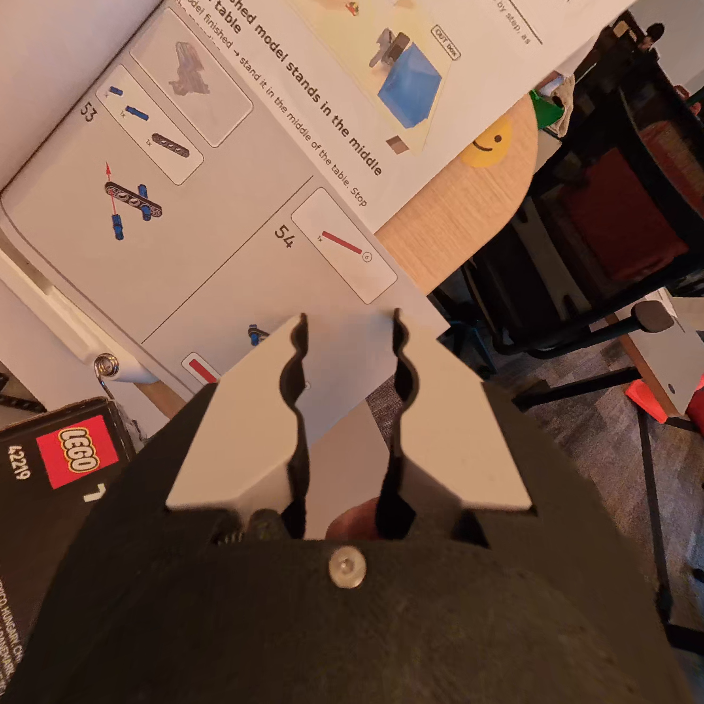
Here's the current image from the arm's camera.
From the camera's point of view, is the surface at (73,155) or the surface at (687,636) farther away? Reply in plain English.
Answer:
Of the surface at (687,636) and the surface at (73,155), the one farther from the camera is the surface at (687,636).
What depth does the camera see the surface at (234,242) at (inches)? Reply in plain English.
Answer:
The depth at the surface at (234,242) is 6 inches.
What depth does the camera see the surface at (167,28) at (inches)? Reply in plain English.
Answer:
The surface at (167,28) sits 5 inches from the camera.
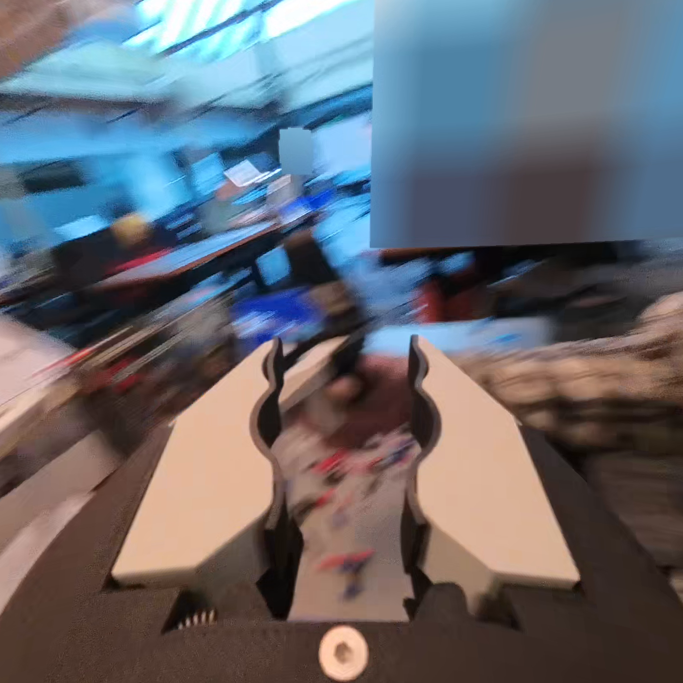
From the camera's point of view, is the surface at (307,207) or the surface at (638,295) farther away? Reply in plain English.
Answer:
Of the surface at (638,295) and the surface at (307,207), the one farther from the camera is the surface at (307,207).
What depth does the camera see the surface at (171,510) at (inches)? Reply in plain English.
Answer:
The depth at the surface at (171,510) is 3 inches.
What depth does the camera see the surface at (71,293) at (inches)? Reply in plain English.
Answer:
The surface at (71,293) sits 135 inches from the camera.
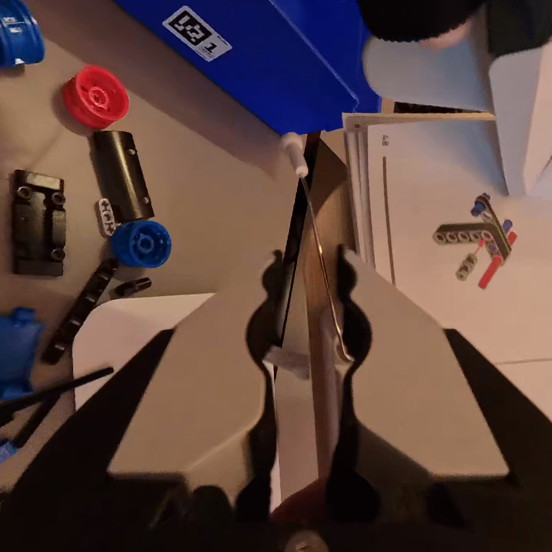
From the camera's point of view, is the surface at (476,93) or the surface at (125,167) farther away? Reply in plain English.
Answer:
Of the surface at (125,167) and the surface at (476,93), the one farther from the camera is the surface at (125,167).
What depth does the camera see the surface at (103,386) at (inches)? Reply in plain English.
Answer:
The depth at the surface at (103,386) is 3 inches.
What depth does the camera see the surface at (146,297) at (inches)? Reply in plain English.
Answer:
The surface at (146,297) sits 11 inches from the camera.
